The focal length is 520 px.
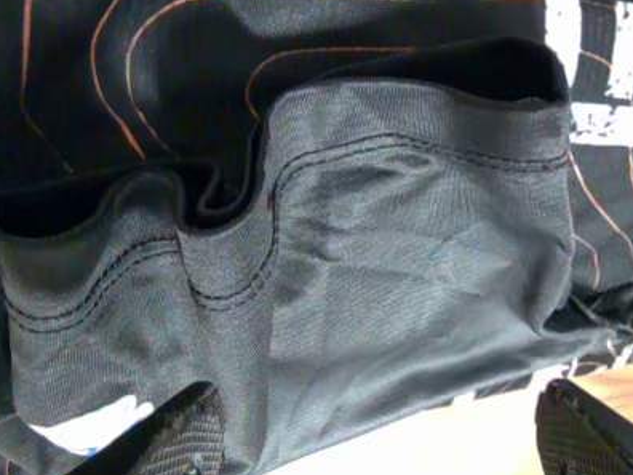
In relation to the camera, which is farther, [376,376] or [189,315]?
[376,376]

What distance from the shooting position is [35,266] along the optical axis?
0.279 feet

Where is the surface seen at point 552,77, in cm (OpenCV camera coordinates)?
(4.2, -2.8, 8.7)

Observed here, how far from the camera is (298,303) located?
12.6cm

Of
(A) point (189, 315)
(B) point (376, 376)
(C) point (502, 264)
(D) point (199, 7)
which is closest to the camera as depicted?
(D) point (199, 7)

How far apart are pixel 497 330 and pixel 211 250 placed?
0.120 metres

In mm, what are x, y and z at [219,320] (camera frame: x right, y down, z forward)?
(-17, 15, 99)

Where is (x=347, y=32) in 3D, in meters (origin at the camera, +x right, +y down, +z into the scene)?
(0.006, -0.039, 0.099)

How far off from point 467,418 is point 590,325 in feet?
0.291

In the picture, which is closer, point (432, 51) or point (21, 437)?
point (432, 51)

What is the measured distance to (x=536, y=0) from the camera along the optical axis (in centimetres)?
10.1

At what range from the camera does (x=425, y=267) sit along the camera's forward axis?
0.135 meters

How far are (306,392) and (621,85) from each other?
4.76 inches

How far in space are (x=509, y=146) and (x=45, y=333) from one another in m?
0.087

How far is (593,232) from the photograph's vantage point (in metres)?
0.157

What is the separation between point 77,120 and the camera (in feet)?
0.320

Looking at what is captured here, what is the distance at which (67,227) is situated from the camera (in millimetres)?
94

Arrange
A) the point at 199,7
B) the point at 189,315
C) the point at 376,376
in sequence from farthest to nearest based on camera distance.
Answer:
the point at 376,376 > the point at 189,315 > the point at 199,7

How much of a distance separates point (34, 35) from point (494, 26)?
8.3cm

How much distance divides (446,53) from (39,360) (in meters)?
0.091

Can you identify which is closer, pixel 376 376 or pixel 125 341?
pixel 125 341

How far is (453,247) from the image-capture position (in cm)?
13.2

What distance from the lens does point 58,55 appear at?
9.1 centimetres
